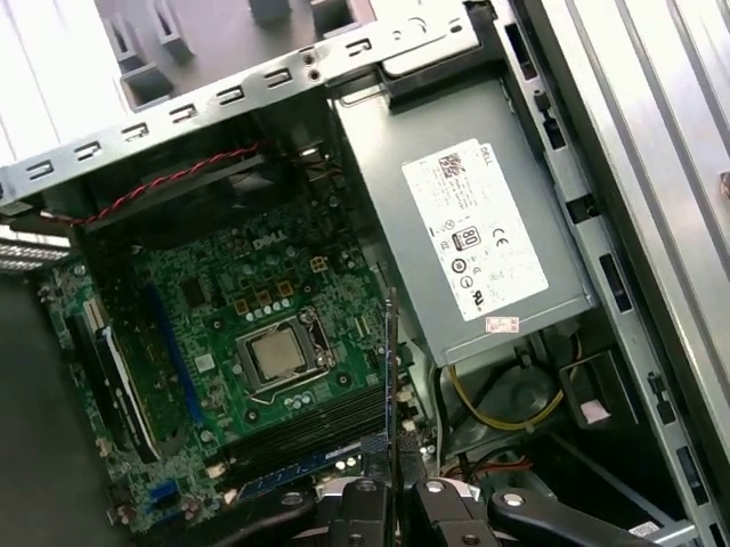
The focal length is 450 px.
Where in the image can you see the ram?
(391, 366)

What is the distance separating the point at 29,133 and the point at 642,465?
48.4cm

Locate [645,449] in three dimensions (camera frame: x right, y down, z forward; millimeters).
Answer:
(140, 85, 222)

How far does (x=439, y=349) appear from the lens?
20.7 centimetres

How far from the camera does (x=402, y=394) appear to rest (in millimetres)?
329

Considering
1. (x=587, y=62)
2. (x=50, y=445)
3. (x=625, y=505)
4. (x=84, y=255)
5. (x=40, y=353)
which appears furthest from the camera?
(x=40, y=353)

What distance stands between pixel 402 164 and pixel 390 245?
0.125 ft

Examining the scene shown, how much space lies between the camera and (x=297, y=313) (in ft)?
1.130

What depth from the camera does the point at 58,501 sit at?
0.295 m

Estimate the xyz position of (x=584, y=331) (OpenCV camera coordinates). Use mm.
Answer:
(128, 30, 260)

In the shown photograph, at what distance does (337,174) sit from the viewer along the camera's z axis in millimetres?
348

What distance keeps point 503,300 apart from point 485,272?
1.5 centimetres

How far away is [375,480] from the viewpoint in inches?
4.84

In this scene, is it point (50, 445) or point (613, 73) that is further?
point (50, 445)

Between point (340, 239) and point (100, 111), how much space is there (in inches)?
8.72

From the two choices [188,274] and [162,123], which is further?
[188,274]

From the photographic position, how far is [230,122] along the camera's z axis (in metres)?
0.199

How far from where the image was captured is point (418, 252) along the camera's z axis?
8.22 inches
